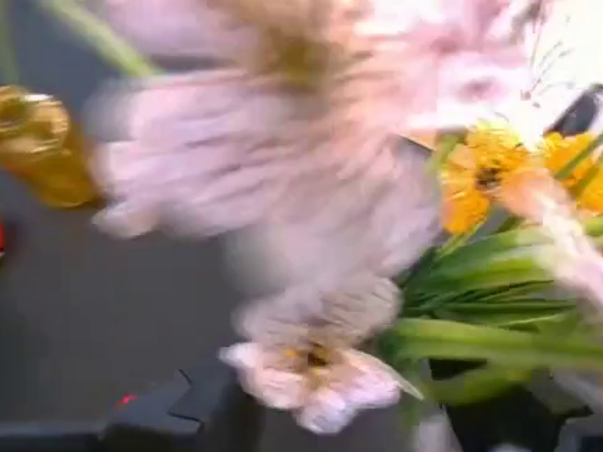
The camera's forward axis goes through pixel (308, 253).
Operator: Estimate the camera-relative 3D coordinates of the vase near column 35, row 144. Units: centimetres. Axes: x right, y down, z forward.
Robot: -19.3, -7.4, 31.1
